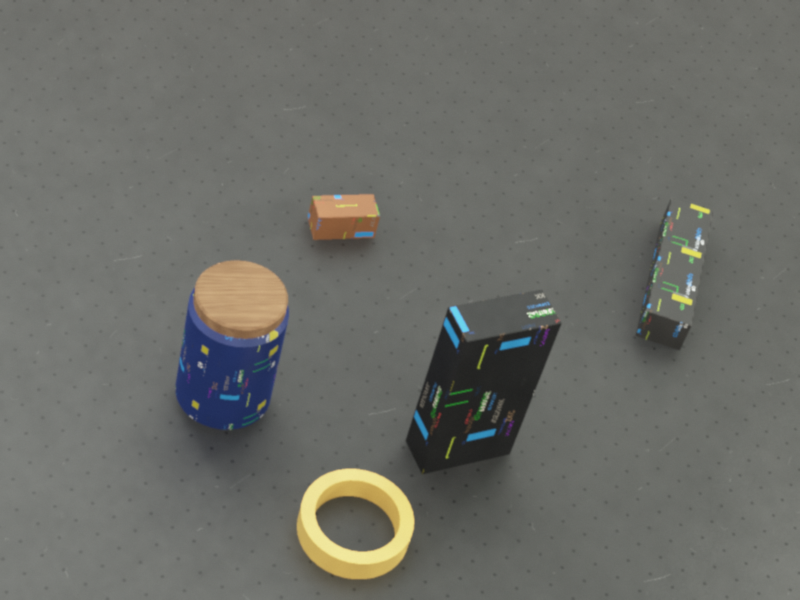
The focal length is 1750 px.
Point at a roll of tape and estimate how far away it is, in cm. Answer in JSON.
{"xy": [339, 555], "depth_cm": 150.3}
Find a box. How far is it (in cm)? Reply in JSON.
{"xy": [343, 217], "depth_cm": 176.7}
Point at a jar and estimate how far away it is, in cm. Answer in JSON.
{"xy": [231, 344], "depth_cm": 150.7}
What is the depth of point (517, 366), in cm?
153.2
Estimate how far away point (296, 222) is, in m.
1.795
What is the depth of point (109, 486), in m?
1.534
